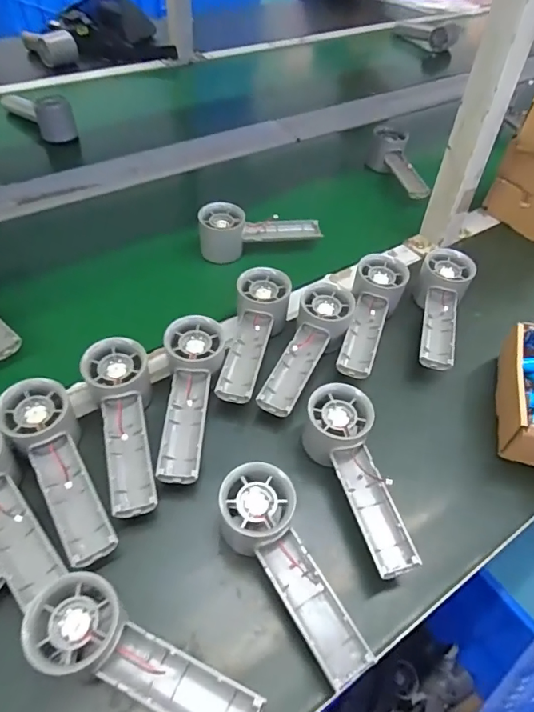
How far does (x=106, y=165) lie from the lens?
73.1 cm

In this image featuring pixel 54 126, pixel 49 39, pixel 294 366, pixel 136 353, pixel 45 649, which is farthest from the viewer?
pixel 49 39

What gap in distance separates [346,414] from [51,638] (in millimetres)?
272

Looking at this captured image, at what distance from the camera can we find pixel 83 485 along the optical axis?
0.39 meters

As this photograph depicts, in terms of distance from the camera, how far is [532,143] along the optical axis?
23.34 inches

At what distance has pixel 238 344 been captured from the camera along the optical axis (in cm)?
49.5

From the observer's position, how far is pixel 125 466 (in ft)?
1.34

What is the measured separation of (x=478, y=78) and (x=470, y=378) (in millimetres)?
317

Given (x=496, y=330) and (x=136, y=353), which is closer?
(x=136, y=353)

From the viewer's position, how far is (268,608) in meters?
0.38

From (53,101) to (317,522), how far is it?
72.9 centimetres

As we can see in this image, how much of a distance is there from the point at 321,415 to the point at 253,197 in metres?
0.50

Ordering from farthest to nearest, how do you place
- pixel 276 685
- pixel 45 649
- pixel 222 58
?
pixel 222 58 → pixel 276 685 → pixel 45 649

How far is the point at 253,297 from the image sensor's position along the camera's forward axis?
1.683 ft

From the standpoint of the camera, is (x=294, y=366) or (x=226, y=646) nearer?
(x=226, y=646)

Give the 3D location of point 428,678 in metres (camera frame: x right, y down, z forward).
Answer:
(0.275, 0.549, 0.830)

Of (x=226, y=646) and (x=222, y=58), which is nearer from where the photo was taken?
(x=226, y=646)

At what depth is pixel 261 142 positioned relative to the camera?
2.679 ft

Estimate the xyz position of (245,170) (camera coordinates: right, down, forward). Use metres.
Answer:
(-0.035, -0.307, 0.804)

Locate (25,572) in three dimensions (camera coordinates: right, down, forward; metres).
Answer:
(-0.174, 0.156, 0.350)

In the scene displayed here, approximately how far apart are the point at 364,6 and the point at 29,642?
5.676 feet

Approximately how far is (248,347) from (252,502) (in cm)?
17.1

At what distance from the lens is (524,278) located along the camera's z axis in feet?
2.03
